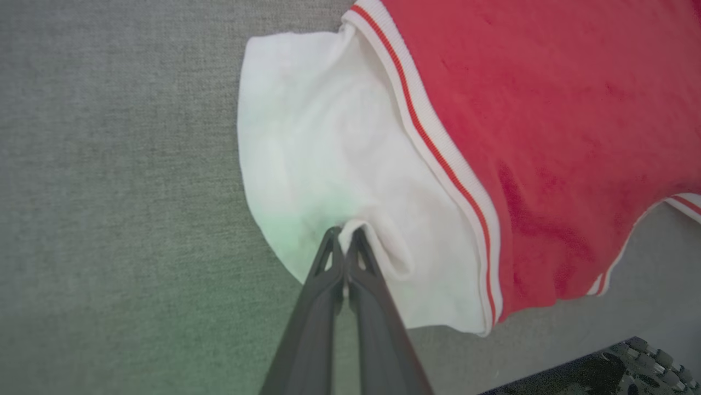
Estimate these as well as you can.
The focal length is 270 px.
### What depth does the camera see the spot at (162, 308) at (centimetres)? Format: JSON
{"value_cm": 11.1}

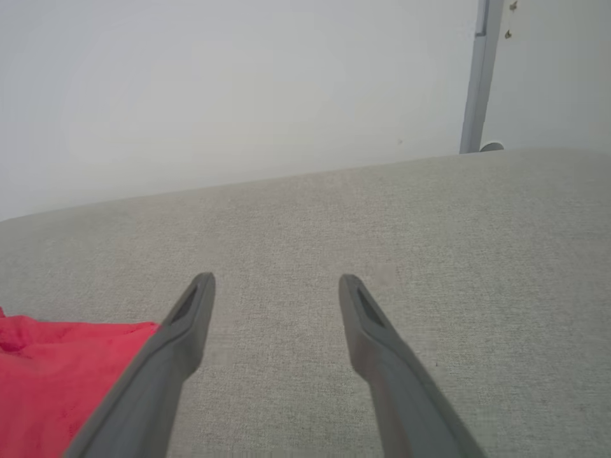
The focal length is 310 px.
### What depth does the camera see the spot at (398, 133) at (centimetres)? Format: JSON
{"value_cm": 56.3}

